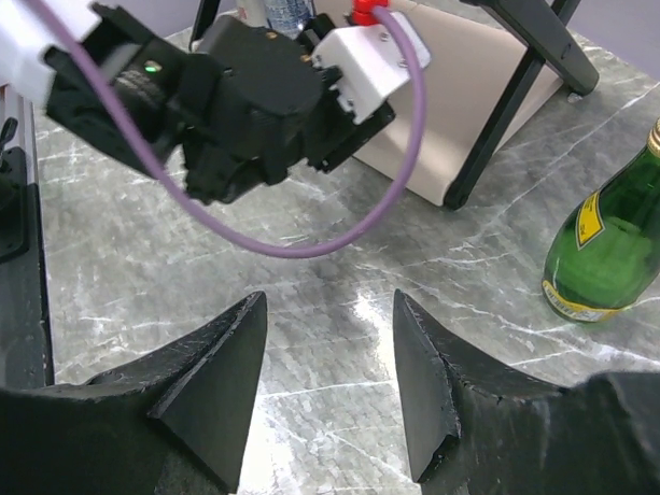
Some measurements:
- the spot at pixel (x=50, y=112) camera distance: 268 mm
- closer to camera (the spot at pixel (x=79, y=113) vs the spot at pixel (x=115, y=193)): the spot at pixel (x=79, y=113)
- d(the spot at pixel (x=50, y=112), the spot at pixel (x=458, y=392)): 301 mm
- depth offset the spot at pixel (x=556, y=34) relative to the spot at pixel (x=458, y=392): 250 mm
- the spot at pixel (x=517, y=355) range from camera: 333 mm
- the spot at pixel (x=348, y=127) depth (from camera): 330 mm
